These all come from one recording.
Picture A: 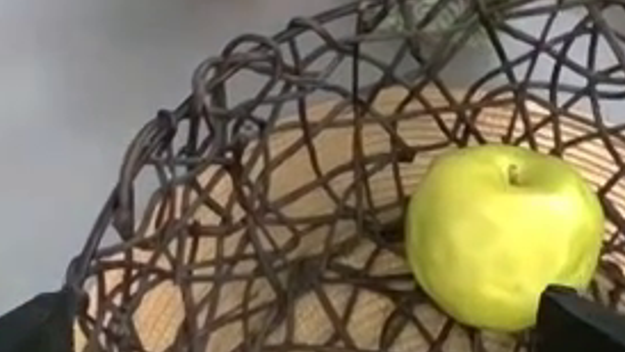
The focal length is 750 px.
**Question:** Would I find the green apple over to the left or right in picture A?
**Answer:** right

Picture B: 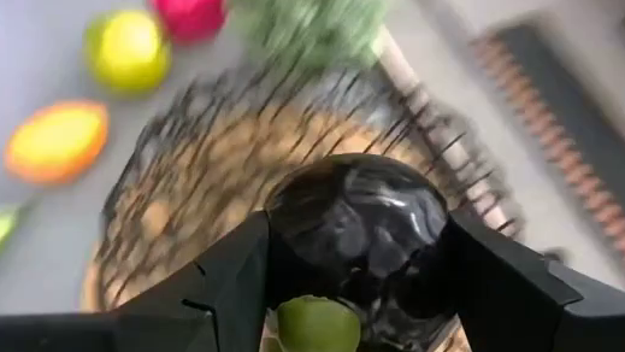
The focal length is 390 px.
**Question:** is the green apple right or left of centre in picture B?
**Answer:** left

